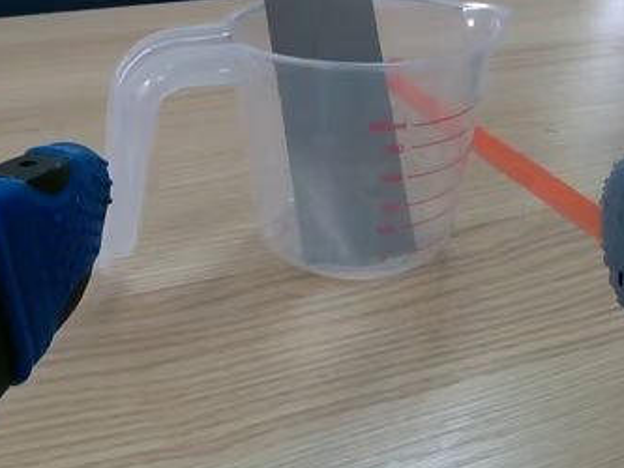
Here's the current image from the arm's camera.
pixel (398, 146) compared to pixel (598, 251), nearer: pixel (398, 146)
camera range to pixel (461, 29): 26.8 cm
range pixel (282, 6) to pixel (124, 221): 9.9 cm
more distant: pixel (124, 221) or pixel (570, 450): pixel (124, 221)
